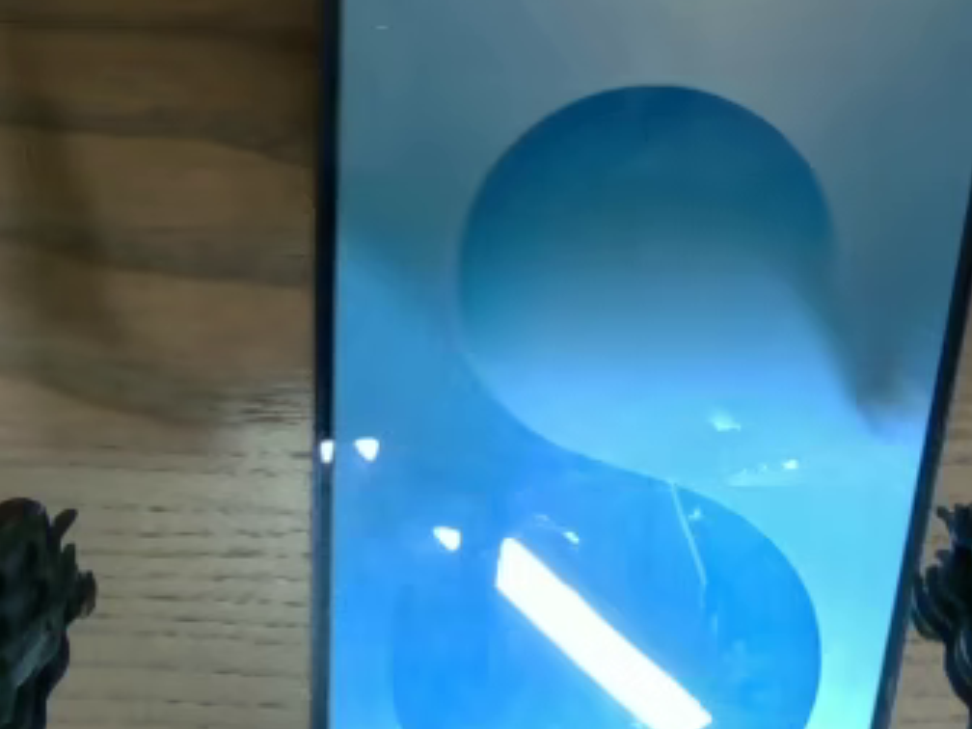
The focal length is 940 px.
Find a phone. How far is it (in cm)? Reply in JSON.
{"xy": [675, 10], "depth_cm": 9.8}
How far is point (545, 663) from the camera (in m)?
0.117
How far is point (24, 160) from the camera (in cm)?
11.0
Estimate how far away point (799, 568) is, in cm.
11.4
